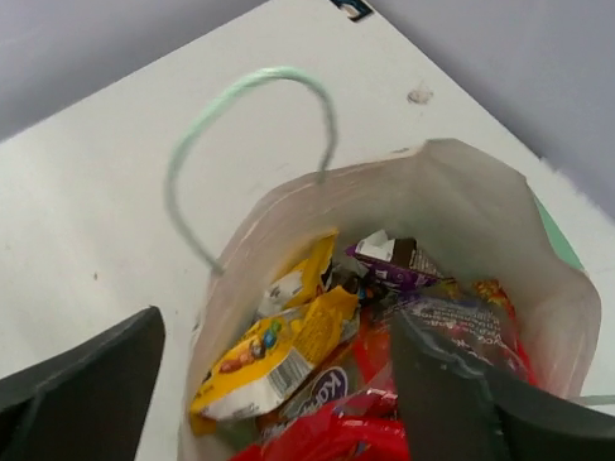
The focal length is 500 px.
From the viewpoint of this photo, the spot at pixel (x=501, y=43) is 21.9 inches away.
From the viewpoint of this photo, the spot at pixel (x=613, y=403) is 17.5 inches away.
From the viewpoint of this photo, the spot at pixel (x=501, y=77) is 22.9 inches away.
From the viewpoint of this photo, the spot at pixel (x=394, y=251) is 13.2 inches away.
